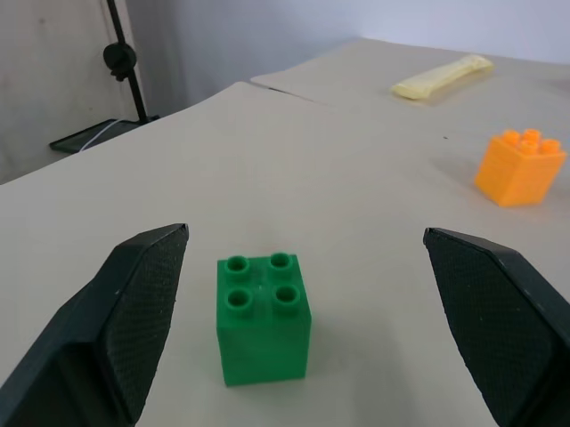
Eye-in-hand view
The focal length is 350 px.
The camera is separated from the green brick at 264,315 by 5 in.
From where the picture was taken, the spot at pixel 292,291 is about 5 in away.
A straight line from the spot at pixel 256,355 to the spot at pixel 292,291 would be 1 in long.
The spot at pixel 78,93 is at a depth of 33 in.
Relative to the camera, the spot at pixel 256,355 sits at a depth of 5 in.
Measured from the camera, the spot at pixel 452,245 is 4 in away.
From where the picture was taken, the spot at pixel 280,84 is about 18 in away.
